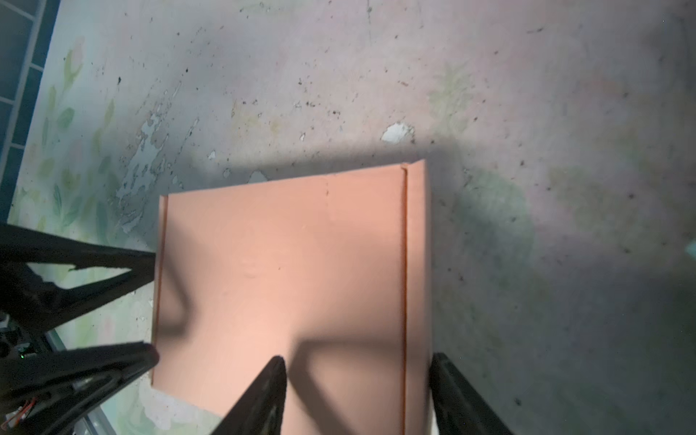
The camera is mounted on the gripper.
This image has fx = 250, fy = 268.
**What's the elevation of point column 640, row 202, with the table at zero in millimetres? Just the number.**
0

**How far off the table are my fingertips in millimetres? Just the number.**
38

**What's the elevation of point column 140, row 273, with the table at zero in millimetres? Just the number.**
44

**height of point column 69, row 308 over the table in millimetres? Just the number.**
63

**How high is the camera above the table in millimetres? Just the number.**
127

